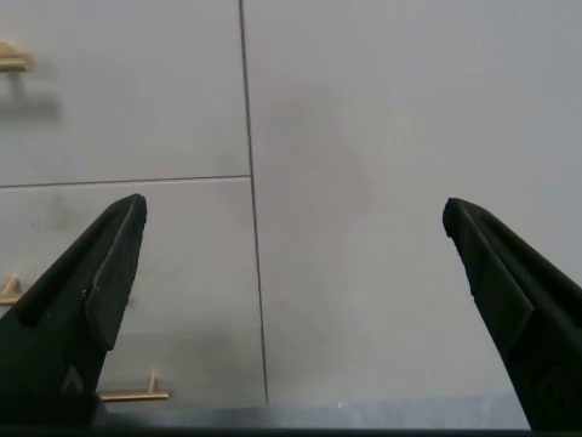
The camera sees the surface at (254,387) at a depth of 0.583m.
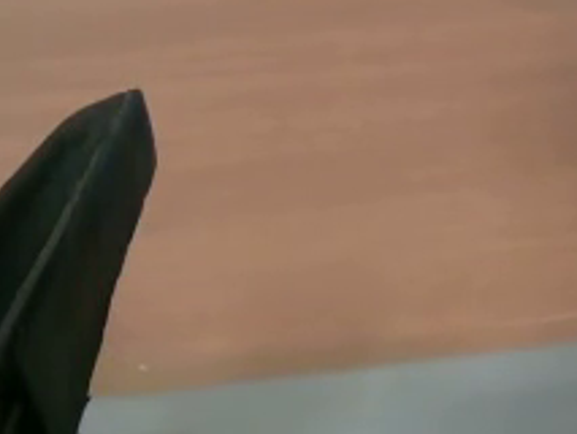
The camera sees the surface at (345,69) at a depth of 0.516m.
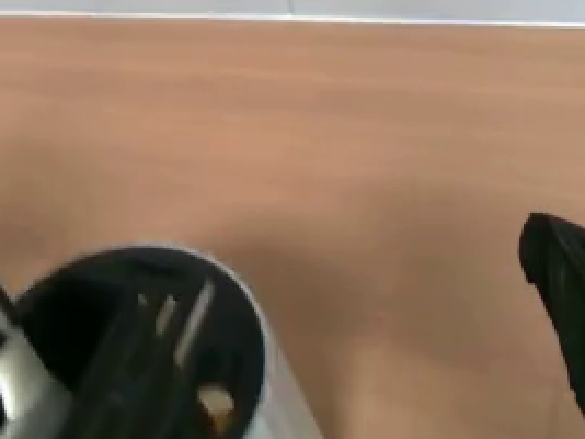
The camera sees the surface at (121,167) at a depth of 0.718m.
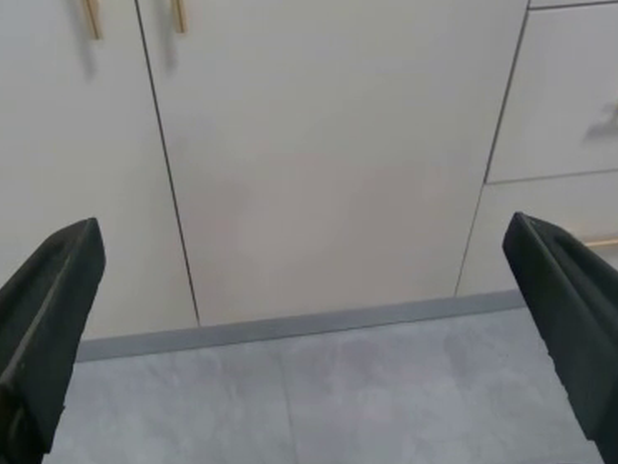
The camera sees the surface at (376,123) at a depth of 0.657m.
